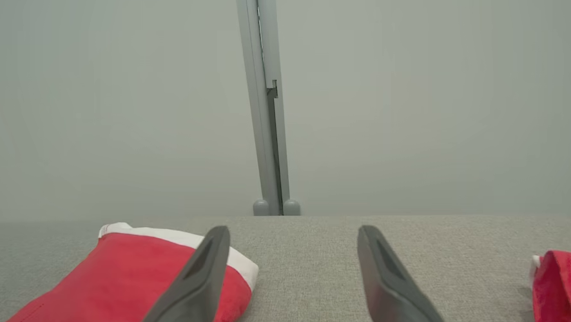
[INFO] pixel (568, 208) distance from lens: 64.8 cm
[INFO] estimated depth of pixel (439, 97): 62.2 cm
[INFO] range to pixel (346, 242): 32.9 cm
